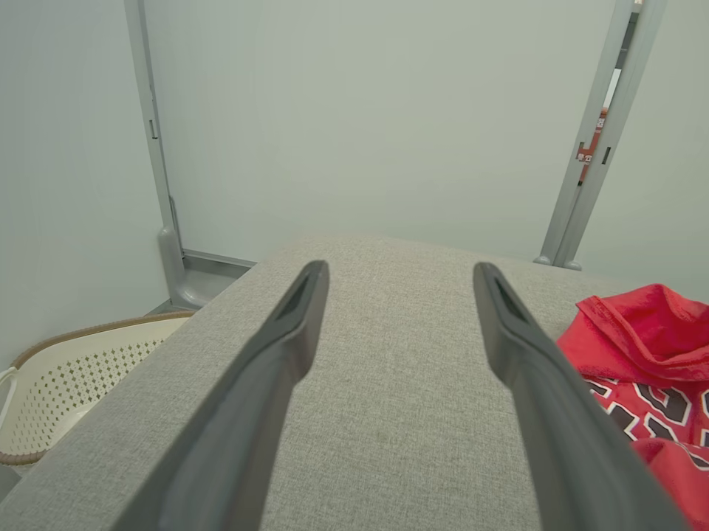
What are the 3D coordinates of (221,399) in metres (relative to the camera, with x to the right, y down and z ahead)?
(-0.024, 0.025, 0.069)

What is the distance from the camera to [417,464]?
23.1 cm

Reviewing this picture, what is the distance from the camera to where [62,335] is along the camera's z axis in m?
0.618

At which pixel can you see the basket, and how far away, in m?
(60, 369), 0.625 m

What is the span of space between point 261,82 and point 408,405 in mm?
773

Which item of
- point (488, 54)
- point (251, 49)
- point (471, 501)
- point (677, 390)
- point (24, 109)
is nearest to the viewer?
point (471, 501)

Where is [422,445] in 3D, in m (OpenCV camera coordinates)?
(0.046, 0.121, 0.241)

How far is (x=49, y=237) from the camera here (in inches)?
22.54

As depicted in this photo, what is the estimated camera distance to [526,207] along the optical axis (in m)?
0.759

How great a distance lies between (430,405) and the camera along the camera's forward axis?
26.6cm

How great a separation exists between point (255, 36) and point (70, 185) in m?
0.462

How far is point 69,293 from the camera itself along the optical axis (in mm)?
623

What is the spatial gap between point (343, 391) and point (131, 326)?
0.553 metres

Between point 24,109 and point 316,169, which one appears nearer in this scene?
point 24,109

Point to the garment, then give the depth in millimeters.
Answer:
(682,362), 256 millimeters

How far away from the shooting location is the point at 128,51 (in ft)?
2.014

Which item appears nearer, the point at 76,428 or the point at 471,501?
the point at 471,501

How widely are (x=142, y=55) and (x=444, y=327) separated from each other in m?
0.696

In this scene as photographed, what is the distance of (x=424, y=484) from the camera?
22.0 cm
